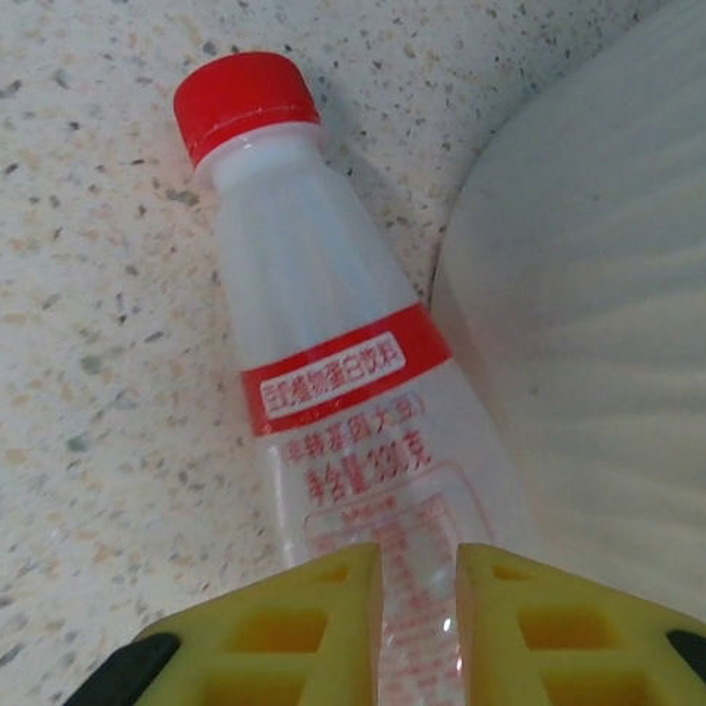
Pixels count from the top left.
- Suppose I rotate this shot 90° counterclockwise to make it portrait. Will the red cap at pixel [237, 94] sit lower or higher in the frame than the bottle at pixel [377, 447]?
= lower
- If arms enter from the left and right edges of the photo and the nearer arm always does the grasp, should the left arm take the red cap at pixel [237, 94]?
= yes
